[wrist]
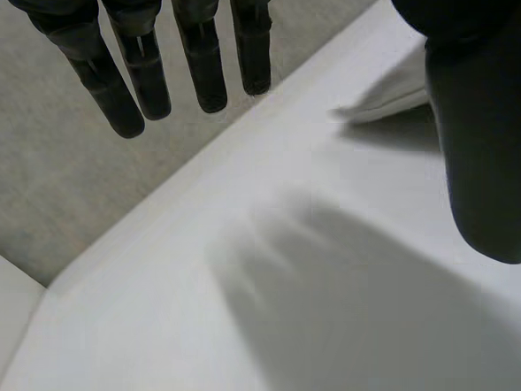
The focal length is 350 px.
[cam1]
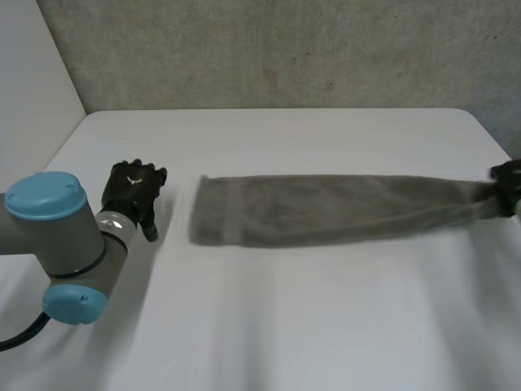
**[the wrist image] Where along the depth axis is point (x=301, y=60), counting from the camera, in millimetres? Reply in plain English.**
639 mm or so.

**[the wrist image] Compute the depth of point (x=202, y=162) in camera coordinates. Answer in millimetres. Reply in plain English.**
It's 552 mm away.

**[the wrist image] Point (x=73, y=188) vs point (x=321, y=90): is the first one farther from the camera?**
yes

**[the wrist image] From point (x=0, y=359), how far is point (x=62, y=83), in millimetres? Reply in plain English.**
Looks like 387 mm.

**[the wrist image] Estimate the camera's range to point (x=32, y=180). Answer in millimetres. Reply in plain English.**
The depth is 548 mm.

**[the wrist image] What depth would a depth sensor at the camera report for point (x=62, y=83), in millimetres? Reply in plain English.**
Looks like 528 mm.

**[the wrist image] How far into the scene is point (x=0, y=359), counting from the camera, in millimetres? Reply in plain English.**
Point (x=0, y=359) sits about 397 mm away.

